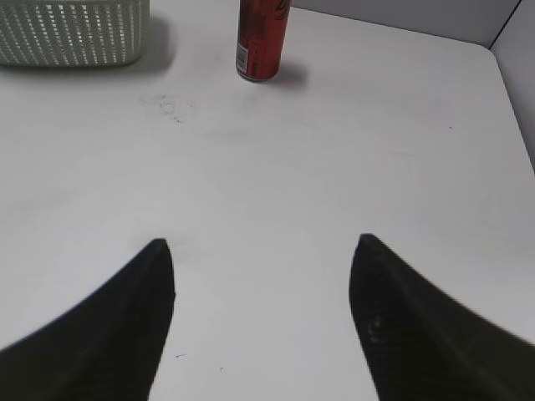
Query: Relative to the gripper, how far over to the left or right is the basket @ (43, 32)? In inches, please. Answer in JSON. Count right as positive.
Result: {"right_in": -9}
Query: How far is the can @ (262, 17) from the end of the gripper fingers? In inches, please. Answer in JSON.
Result: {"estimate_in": 15}
Query: How much reach is still needed along the approach axis to get level with the basket @ (43, 32)? In inches, please. Answer in JSON.
Result: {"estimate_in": 14}
